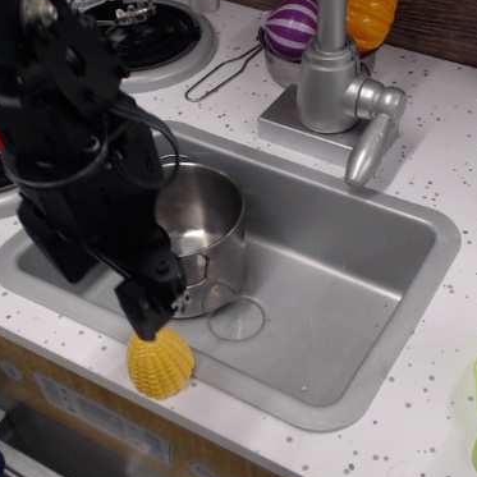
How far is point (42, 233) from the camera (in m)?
0.35
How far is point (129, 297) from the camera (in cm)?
32.5
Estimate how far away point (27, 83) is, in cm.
26.4
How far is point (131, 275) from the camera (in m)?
0.33
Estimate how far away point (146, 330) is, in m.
0.35
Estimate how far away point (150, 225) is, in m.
0.33
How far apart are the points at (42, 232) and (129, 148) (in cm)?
7.3
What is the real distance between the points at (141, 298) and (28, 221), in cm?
7.0
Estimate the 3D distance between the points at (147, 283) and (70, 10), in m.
0.12
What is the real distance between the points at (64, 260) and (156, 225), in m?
0.08
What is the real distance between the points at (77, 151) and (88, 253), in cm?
11.3
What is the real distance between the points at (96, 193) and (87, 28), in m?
0.07
